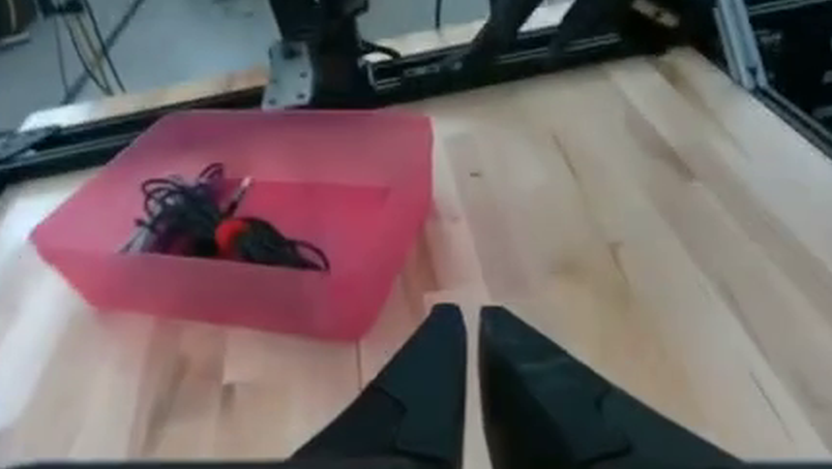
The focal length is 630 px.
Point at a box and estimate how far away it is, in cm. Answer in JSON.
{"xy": [337, 165], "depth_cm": 52.8}
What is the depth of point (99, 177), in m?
0.491
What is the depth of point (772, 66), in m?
0.672
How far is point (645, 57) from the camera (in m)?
0.640
